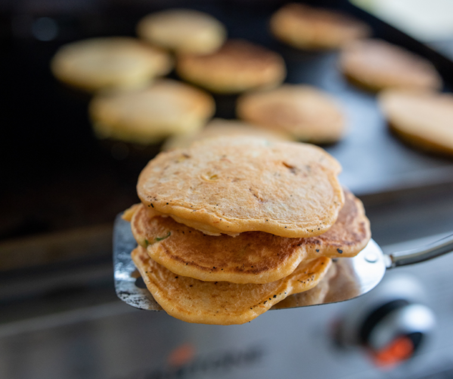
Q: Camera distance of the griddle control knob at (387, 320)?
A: 433 millimeters
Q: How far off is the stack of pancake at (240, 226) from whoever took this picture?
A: 239 millimeters
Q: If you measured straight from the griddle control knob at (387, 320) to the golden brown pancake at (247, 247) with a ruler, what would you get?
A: 213 millimeters
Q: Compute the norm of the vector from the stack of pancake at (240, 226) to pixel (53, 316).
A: 180 millimeters
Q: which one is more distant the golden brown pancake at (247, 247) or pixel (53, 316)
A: Pixel (53, 316)
